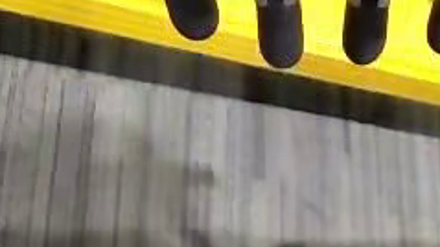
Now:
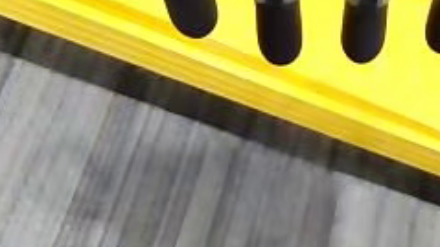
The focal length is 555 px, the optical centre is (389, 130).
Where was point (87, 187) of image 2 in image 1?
out of view
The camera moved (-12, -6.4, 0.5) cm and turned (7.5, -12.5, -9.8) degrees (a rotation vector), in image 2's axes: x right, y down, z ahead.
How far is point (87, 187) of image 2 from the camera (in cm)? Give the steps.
Same point in image 1: out of view, so can't triangulate
Estimated depth ≈ 54.8 cm
